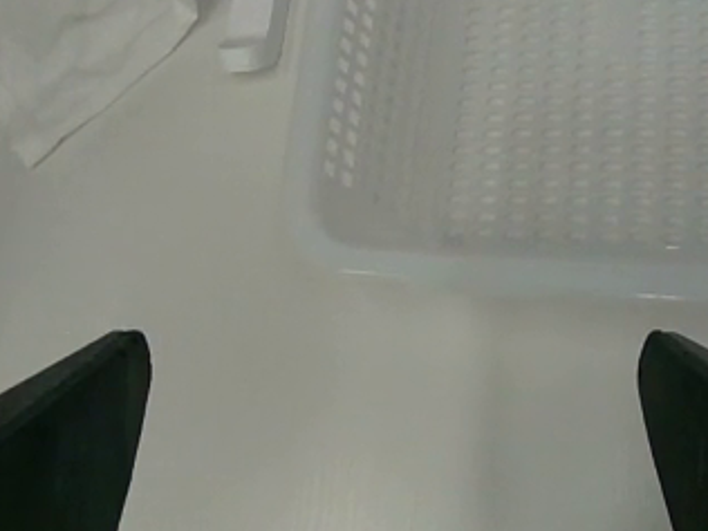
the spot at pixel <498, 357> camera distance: 17 inches
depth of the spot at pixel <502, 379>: 17 inches
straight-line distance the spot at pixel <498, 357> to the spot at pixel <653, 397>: 12 inches
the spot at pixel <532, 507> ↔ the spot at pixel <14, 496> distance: 14 inches
